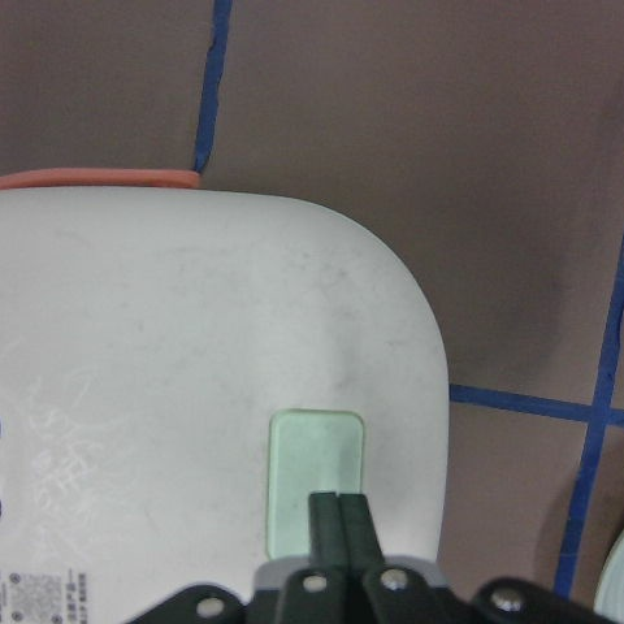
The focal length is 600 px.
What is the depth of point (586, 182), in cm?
33.1
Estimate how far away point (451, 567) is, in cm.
35.8
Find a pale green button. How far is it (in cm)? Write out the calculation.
Position in the image: (313, 445)
Edges: (269, 483), (360, 486)
Apparent span = sqrt((360 - 269)^2 + (486 - 483)^2) = 91 px
Physical span: about 2.5 cm
Distance from the camera = focal length * physical span / apparent span = 600 * 2.5 / 91 = 16.5 cm
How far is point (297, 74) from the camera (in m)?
0.338
